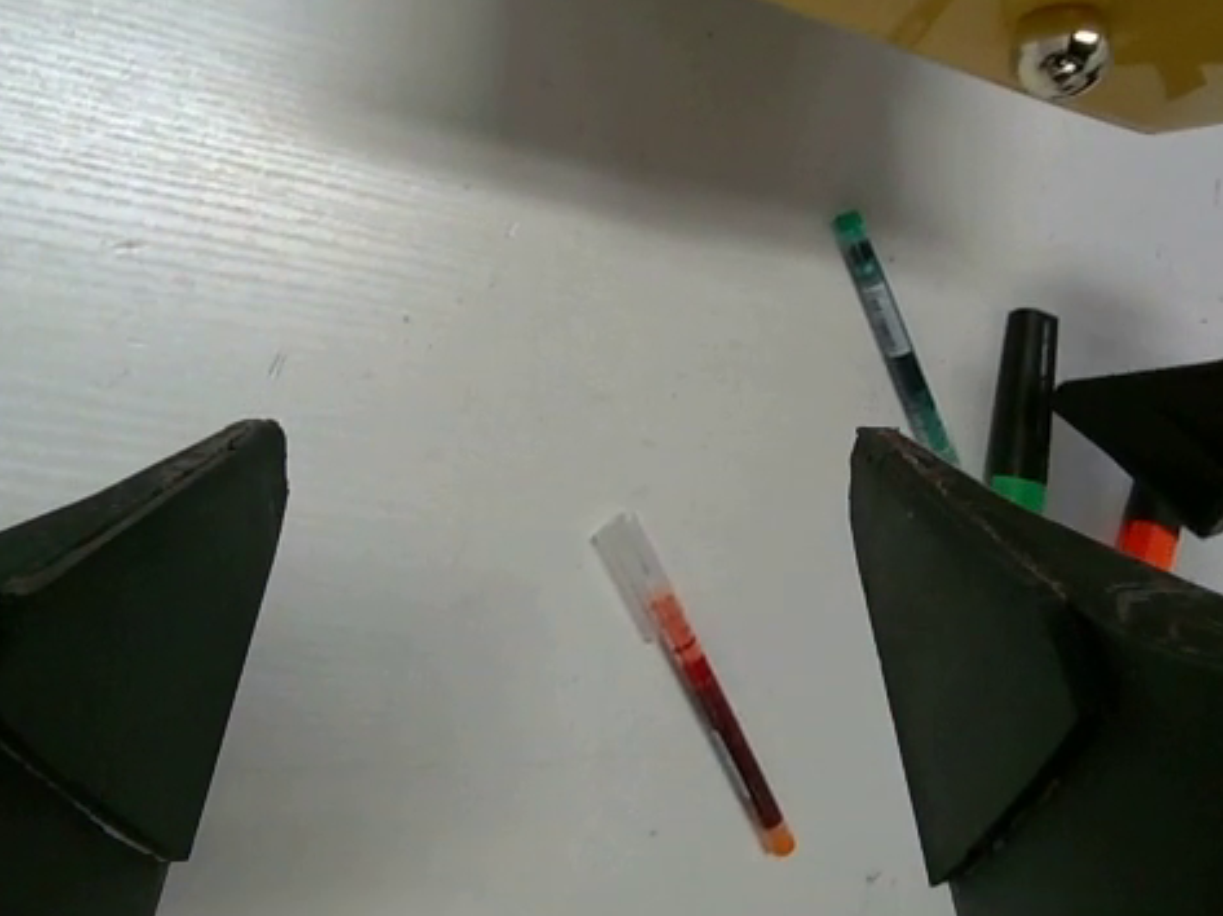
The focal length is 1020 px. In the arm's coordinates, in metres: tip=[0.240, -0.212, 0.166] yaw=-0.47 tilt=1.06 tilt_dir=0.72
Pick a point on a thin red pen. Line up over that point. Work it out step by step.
Thin red pen: pixel (701, 687)
Spot straight below the gripper: (270, 421)
Gap right in the picture ≈ 0.142 m
Gap up in the picture ≈ -0.090 m
Picture right, in the arm's axes = (cos(yaw), sin(yaw)) = (cos(-0.47), sin(-0.47)) = (0.892, -0.453)
Picture up, in the arm's axes = (-sin(yaw), cos(yaw)) = (0.453, 0.892)
Move = gap right × picture right + gap up × picture up = 0.142 × (0.892, -0.453) + (-0.090) × (0.453, 0.892) = (0.086, -0.145) m
Target = tip + move = (0.240, -0.212) + (0.086, -0.145) = (0.326, -0.357) m
Distance to move = √(0.086² + (-0.145)²) = 0.169 m
Lined up to begin with (within 0.02 m)? 0.169 ≥ 0.02, so no
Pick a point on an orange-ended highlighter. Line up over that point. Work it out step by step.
Orange-ended highlighter: pixel (1141, 526)
Spot straight below the gripper: (270, 421)
Gap right in the picture ≈ 0.394 m
Gap up in the picture ≈ -0.053 m
Picture right, in the arm's axes = (cos(yaw), sin(yaw)) = (cos(-0.47), sin(-0.47)) = (0.892, -0.453)
Picture up, in the arm's axes = (-sin(yaw), cos(yaw)) = (0.453, 0.892)
Move = gap right × picture right + gap up × picture up = 0.394 × (0.892, -0.453) + (-0.053) × (0.453, 0.892) = (0.327, -0.226) m
Target = tip + move = (0.240, -0.212) + (0.327, -0.226) = (0.567, -0.438) m
Distance to move = √(0.327² + (-0.226)²) = 0.397 m
Lined up to begin with (within 0.02 m)? 0.397 ≥ 0.02, so no
